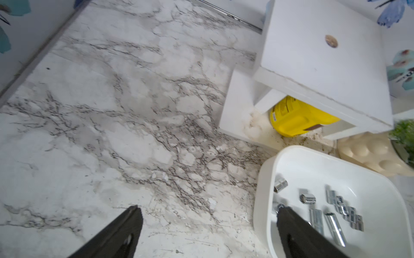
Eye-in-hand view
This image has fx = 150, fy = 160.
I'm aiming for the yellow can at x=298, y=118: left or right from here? Right
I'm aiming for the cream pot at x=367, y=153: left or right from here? Right
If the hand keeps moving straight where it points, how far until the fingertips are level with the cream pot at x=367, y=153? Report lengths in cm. About 15 cm
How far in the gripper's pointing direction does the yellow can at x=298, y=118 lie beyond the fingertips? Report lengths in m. About 0.15 m
